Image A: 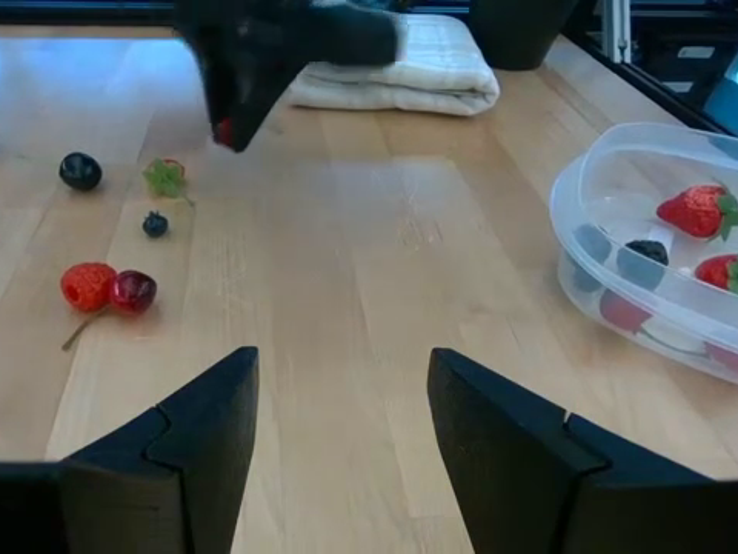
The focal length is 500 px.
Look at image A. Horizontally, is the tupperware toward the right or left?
Right.

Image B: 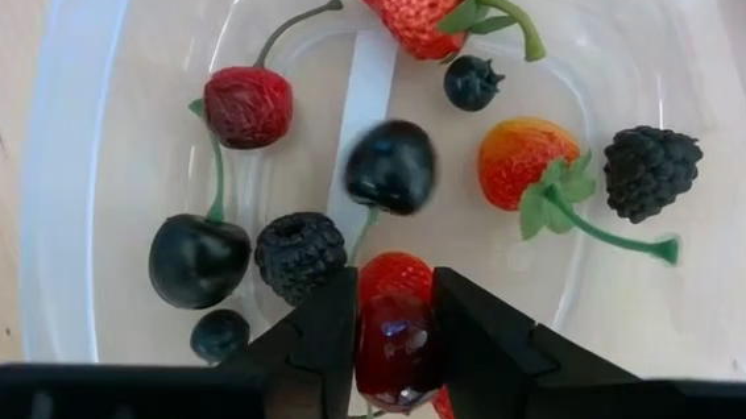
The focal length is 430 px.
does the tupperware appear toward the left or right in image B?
Left.

